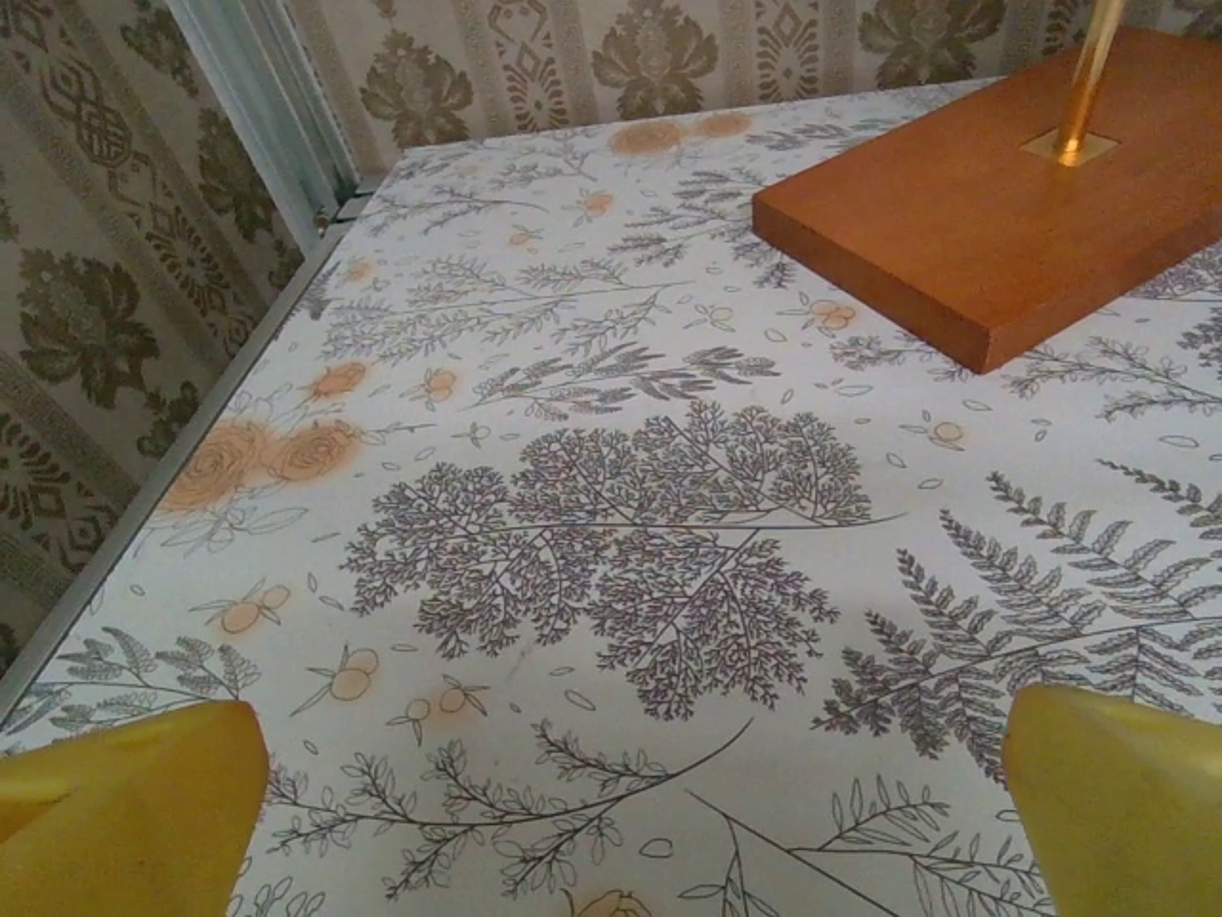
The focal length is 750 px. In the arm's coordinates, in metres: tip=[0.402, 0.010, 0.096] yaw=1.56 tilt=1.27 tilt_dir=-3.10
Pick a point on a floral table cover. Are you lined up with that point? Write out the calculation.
Floral table cover: at (625, 583)
Where the gripper would land, going straight down: (695, 913)
Offset right in the picture ~ -0.013 m
Offset up in the picture ~ 0.080 m
Picture right, in the arm's axes = (cos(yaw), sin(yaw)) = (cos(1.56), sin(1.56)) = (0.011, 1.000)
Picture up, in the arm's axes = (-sin(yaw), cos(yaw)) = (-1.000, 0.011)
Move = offset right * picture right + offset up * picture up = -0.013 * (0.011, 1.000) + 0.080 * (-1.000, 0.011) = (-0.080, -0.012) m
Target = tip + move = (0.402, 0.010) + (-0.080, -0.012) = (0.322, -0.002) m
Length of the move = sqrt((-0.080)**2 + (-0.012)**2) = 0.081 m
Lined up (within 0.02 m)? 0.081 >= 0.02, so no
